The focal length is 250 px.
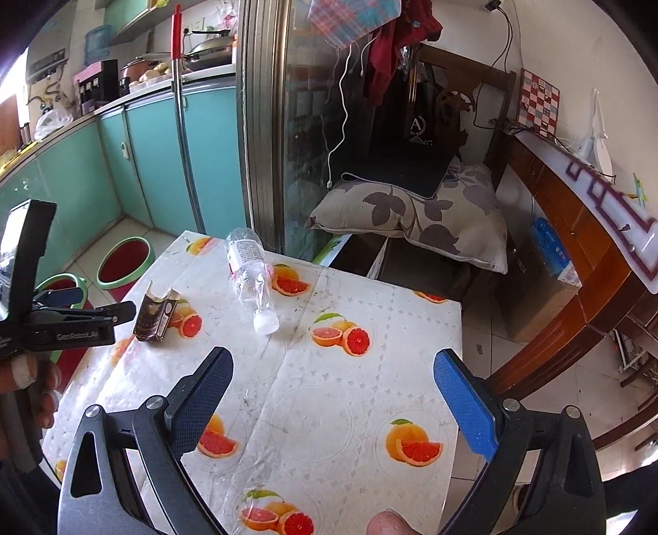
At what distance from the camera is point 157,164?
2.615 ft

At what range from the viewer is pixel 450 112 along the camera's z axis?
2.338ft

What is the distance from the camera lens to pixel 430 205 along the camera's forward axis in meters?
0.54

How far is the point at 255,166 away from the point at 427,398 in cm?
43.2

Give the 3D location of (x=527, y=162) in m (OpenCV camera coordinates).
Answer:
(0.530, -0.308, 0.470)

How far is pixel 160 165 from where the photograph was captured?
0.79m

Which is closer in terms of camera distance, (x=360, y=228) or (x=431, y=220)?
(x=431, y=220)

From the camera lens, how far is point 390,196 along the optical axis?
1.841 feet

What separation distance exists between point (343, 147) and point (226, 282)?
0.50 metres

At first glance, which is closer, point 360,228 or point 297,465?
point 297,465

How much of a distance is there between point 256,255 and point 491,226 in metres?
0.52

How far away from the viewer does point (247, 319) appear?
339mm

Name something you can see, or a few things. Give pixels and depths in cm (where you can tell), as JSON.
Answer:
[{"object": "pack", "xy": [156, 315], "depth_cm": 30.6}, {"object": "wooden bench", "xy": [576, 255]}, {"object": "bottle", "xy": [252, 277], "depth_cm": 33.0}]

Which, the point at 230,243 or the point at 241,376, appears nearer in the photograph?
the point at 241,376

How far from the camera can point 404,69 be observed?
651 millimetres

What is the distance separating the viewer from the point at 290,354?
30.9 centimetres

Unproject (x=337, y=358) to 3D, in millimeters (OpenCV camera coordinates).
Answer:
(10, 103, 311)

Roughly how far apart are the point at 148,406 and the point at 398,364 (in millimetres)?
300
